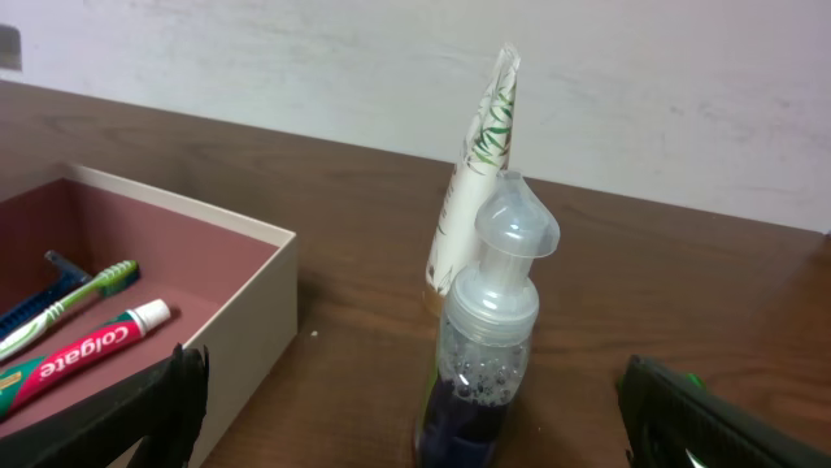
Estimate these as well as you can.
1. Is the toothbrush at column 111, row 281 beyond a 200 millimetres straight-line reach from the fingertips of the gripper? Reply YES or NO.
YES.
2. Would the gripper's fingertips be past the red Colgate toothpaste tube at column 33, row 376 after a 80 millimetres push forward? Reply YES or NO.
NO.
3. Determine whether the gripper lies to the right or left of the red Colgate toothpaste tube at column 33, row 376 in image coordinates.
Right.
